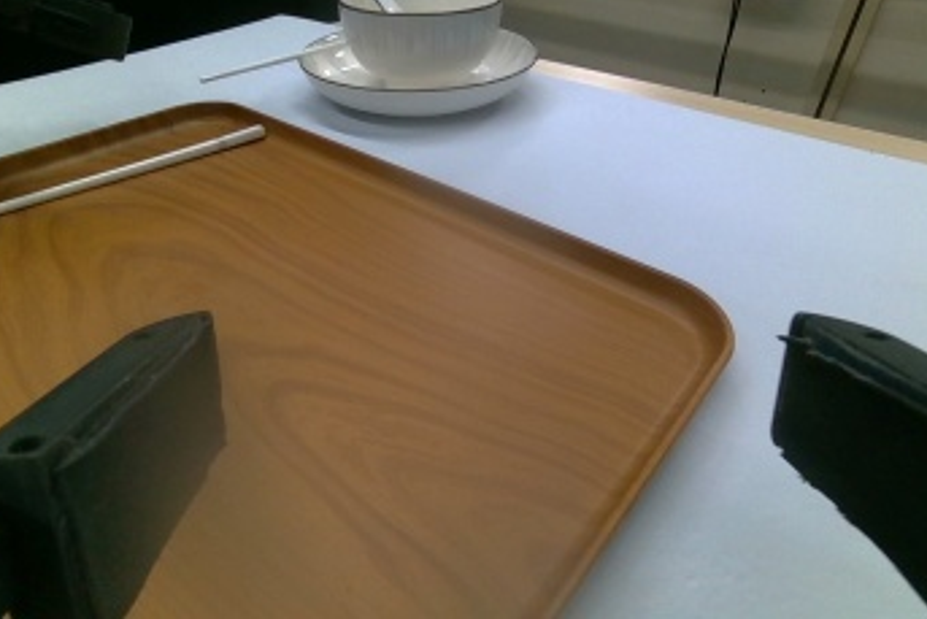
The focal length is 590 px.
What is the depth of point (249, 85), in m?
0.473
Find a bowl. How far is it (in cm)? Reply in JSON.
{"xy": [420, 44], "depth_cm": 37.6}
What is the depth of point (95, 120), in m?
0.415
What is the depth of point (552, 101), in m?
0.434
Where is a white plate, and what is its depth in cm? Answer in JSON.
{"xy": [490, 82], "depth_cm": 38.4}
